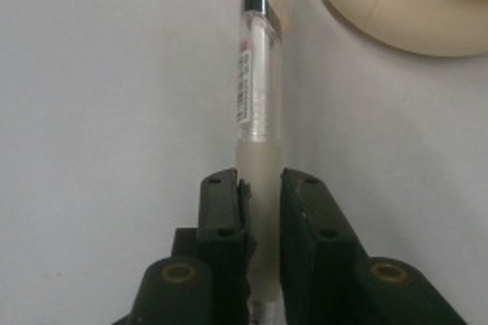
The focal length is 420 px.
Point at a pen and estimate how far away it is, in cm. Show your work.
Pixel: (259, 160)
Edges: (236, 159), (280, 160)
Size in the image = √((280 − 236)² + (160 − 159)²) = 44 px
Actual size ≈ 1.0 cm
Distance = focal length × actual size / size in the image = 420 × 1.0 / 44 = 9.5 cm
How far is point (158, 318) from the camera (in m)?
0.061
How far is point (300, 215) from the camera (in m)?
0.083
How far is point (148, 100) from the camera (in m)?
0.161
